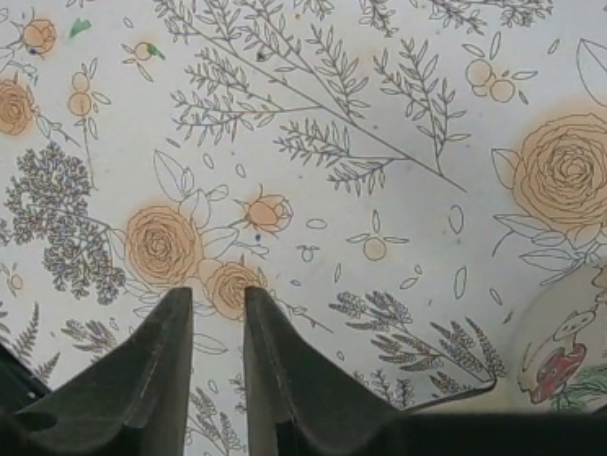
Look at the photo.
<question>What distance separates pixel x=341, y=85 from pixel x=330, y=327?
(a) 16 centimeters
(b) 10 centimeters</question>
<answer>b</answer>
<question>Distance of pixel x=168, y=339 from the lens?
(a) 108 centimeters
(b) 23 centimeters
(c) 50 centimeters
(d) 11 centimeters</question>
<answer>d</answer>
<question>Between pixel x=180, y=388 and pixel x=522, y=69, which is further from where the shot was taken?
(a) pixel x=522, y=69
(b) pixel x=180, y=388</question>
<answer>a</answer>
